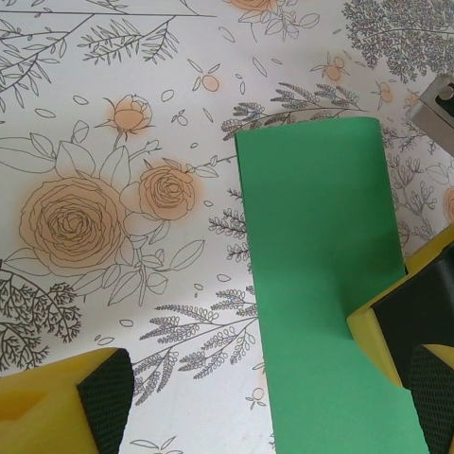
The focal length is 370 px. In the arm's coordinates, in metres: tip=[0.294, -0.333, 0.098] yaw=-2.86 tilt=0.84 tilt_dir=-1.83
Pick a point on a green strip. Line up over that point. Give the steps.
Green strip: pixel (323, 246)
Spot straight below the gripper: (178, 344)
Offset right in the image ≈ 0.072 m
Offset up in the image ≈ 0.049 m
Image right, in the arm's axes = (cos(yaw), sin(yaw)) = (cos(-2.86), sin(-2.86)) = (-0.961, -0.278)
Image up, in the arm's axes = (-sin(yaw), cos(yaw)) = (0.278, -0.961)
Move = offset right · image right + offset up · image up = 0.072 · (-0.961, -0.278) + 0.049 · (0.278, -0.961) = (-0.056, -0.067) m
Goal = tip + move = (0.294, -0.333) + (-0.056, -0.067) = (0.238, -0.400) m
Length of the move = √((-0.056)² + (-0.067)²) = 0.087 m
Lined up before moving (within 0.02 m)? 0.087 ≥ 0.02, so no
